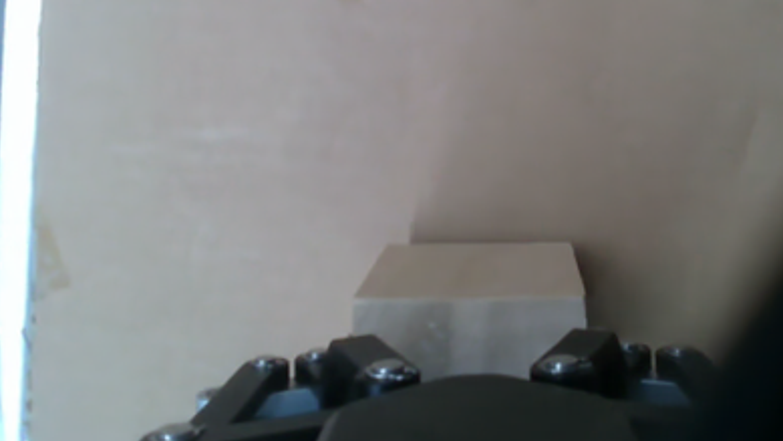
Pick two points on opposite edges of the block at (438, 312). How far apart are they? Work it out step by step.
Real size ≈ 4.9 cm
Opposite edges: (353, 312), (584, 312)
Size in pixels = 584 − 353 = 231 px
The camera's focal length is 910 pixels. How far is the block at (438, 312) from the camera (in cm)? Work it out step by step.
Depth = focal length × real size ÷ size in pixels = 910 × 4.9 ÷ 231 = 19.3 cm
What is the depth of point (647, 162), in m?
0.289
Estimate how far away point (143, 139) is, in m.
0.302
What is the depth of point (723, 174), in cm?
28.8
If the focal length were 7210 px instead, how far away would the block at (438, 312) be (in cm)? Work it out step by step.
Depth = focal length × real size ÷ size in pixels = 7210 × 4.9 ÷ 231 = 152.9 cm
